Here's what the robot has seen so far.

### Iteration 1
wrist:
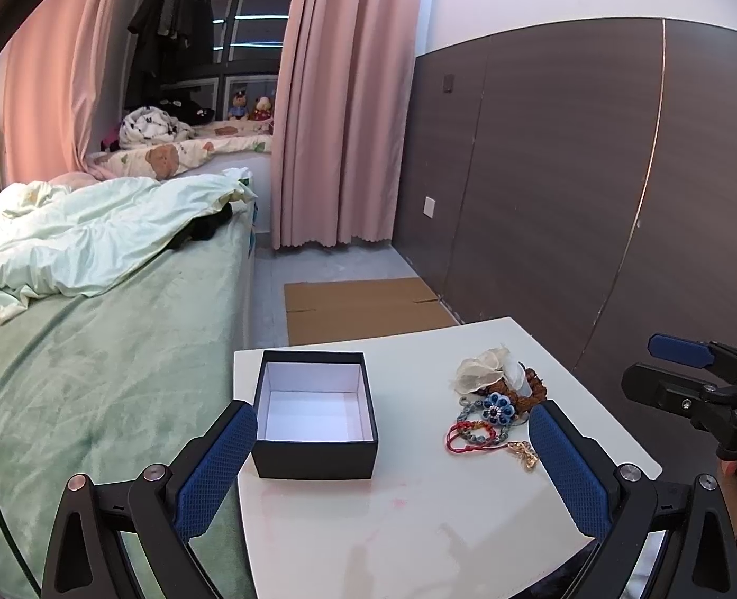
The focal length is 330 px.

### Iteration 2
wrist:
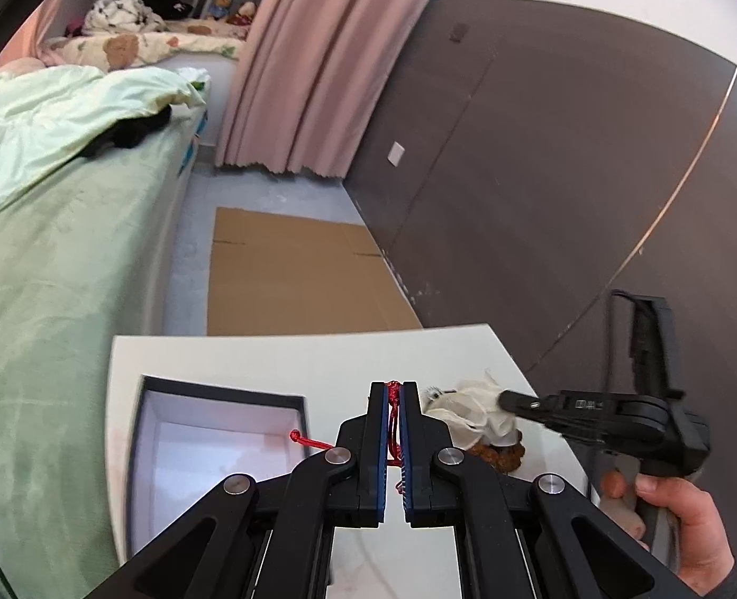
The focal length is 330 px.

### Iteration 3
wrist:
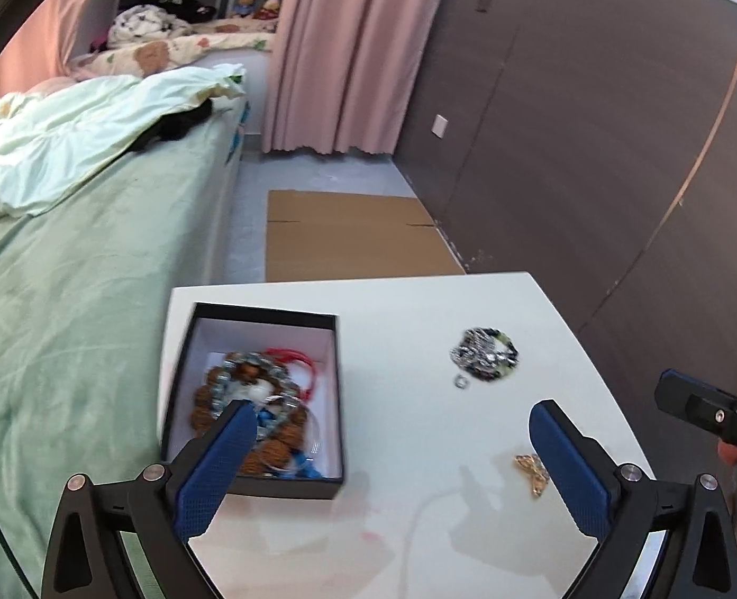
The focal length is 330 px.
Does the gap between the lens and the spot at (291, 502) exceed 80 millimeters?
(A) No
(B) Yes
(B)
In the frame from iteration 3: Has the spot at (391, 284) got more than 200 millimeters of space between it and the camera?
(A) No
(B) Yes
(B)
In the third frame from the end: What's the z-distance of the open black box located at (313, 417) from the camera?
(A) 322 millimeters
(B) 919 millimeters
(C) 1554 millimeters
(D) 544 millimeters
(A)
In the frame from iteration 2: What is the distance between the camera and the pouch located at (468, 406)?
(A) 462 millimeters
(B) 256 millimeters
(B)
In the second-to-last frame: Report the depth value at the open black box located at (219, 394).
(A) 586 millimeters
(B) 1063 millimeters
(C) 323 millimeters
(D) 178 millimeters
(D)
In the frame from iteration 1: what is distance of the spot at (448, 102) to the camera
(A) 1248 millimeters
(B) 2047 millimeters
(A)
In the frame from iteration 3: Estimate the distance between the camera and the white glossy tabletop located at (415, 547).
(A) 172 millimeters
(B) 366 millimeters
(A)
